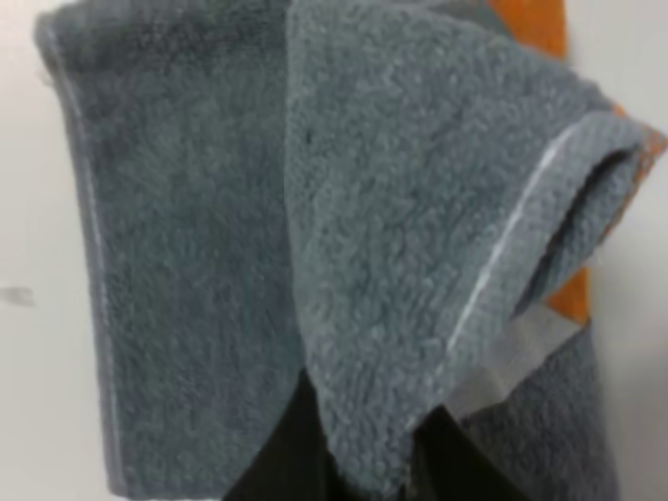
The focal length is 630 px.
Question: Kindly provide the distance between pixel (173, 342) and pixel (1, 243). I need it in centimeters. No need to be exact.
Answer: 7cm

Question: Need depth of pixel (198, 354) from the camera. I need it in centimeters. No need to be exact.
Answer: 21cm

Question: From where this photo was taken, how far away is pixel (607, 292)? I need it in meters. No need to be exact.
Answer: 0.23m

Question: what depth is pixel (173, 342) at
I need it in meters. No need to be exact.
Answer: 0.21m

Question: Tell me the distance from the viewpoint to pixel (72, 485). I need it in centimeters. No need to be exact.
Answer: 23cm

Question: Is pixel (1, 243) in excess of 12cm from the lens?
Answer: Yes

